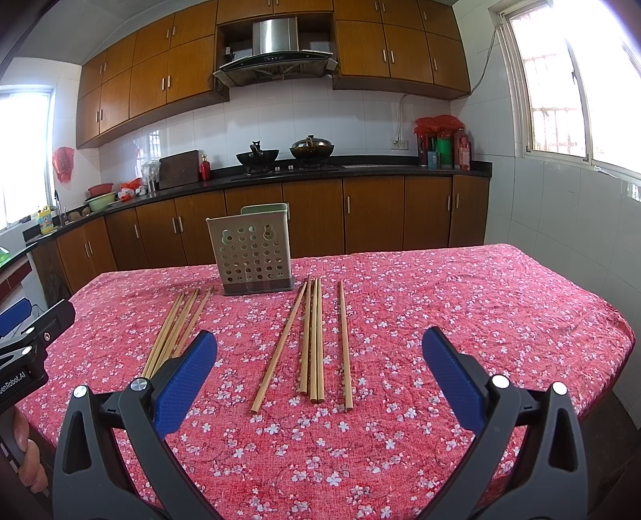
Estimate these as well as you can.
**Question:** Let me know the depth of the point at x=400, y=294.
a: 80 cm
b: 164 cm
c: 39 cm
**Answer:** c: 39 cm

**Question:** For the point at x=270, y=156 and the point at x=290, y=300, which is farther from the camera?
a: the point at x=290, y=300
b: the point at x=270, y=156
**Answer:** b: the point at x=270, y=156

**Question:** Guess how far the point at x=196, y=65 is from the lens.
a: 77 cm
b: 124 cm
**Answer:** b: 124 cm

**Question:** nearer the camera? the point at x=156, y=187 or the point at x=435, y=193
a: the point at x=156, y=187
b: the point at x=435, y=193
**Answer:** b: the point at x=435, y=193

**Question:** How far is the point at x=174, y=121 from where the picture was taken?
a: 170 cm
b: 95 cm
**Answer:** a: 170 cm

